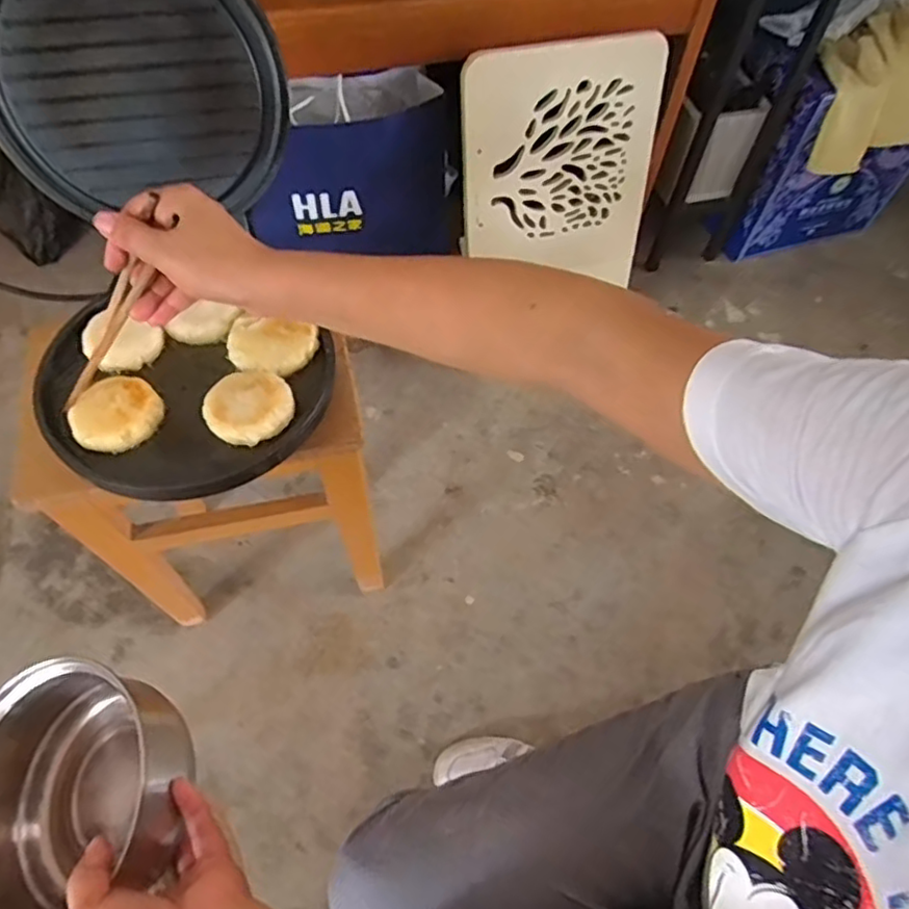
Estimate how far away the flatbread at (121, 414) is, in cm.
53.8
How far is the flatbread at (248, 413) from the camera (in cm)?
54.4
